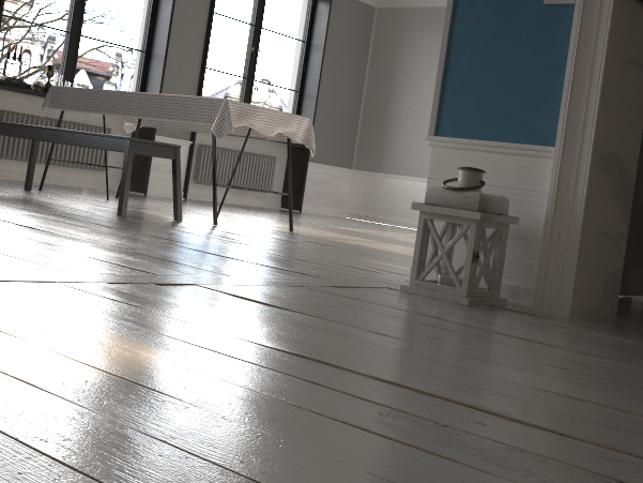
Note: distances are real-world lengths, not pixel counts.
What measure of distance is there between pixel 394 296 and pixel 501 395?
1503 millimetres

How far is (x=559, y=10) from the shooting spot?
3440 mm

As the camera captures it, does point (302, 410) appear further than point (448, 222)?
No

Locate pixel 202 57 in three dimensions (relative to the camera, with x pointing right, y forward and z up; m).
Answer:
(-1.21, 9.53, 1.87)

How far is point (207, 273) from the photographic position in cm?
309

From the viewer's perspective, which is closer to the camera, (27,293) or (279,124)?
(27,293)

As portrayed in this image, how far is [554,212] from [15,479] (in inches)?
106

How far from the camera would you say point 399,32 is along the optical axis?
1130 cm

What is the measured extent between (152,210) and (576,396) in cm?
507

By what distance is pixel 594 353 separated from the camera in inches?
98.0

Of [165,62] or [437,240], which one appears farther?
[165,62]

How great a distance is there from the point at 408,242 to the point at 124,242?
3.82 metres

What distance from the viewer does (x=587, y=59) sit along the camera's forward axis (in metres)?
3.32

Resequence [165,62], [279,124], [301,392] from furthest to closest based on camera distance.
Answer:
[165,62], [279,124], [301,392]

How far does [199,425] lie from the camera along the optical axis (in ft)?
4.15

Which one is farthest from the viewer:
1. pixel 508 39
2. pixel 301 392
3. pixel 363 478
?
pixel 508 39

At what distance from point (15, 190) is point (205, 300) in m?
4.62

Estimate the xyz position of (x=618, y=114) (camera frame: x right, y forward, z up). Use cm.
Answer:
(109, 344, 47)

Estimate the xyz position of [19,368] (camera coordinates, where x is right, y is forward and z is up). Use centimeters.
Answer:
(-45, 143, -19)

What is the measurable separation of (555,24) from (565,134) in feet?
1.42

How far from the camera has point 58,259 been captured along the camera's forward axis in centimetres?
288

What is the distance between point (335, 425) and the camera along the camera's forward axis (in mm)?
1367

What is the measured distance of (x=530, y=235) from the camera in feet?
11.4
